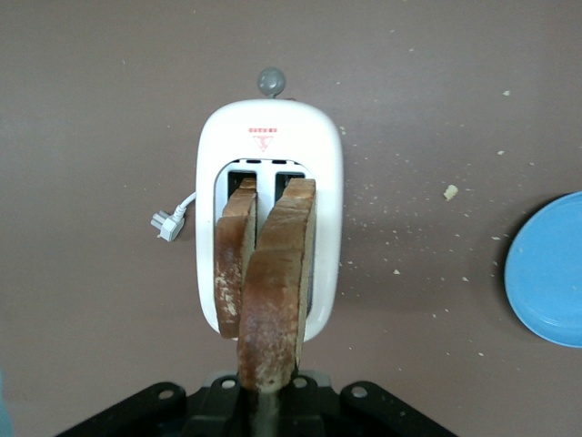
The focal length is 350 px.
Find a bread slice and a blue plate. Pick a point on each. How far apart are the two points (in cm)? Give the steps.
Bread slice: at (235, 231), depth ≈ 24.3 cm
Blue plate: at (544, 259), depth ≈ 43.7 cm
Gap across the image ≈ 35.6 cm
Depth gap = 43.7 - 24.3 = 19.4 cm
Straight-line distance = √(gap across the image² + depth gap²) = √(35.6² + 19.4²) = 40.5 cm
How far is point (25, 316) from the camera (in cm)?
52.5
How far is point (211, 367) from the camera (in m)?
0.512
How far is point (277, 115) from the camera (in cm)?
28.7
